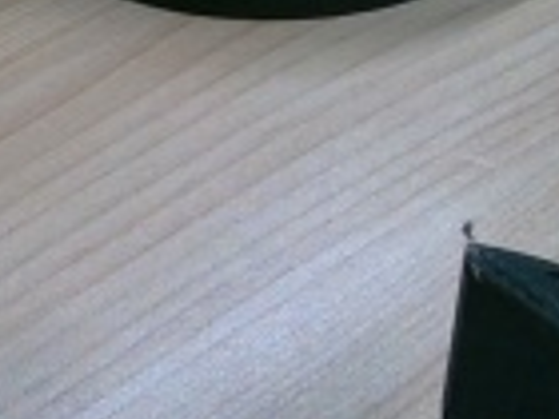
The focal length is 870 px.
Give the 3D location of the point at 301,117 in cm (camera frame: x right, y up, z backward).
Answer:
(0.4, 1.9, -18.7)

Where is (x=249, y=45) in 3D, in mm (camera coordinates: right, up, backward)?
(-8, 37, -201)

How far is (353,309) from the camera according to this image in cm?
15.6

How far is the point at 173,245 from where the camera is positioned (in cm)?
16.1

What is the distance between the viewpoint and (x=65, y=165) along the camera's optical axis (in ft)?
0.56

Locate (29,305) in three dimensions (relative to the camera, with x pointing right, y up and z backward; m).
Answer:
(-0.044, -0.017, -0.149)

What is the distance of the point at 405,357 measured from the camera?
15.1 cm

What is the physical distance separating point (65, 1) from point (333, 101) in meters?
0.07

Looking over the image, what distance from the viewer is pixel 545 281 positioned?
0.09 m

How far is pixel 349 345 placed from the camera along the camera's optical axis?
151 millimetres

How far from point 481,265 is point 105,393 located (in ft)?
0.23

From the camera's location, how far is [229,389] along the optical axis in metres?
0.14

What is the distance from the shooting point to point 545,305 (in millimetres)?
89

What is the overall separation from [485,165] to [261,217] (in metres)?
0.05

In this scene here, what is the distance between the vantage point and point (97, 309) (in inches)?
5.90

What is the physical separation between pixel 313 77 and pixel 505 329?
0.11 meters

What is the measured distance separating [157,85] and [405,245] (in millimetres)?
63

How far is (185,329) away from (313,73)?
7.2 cm
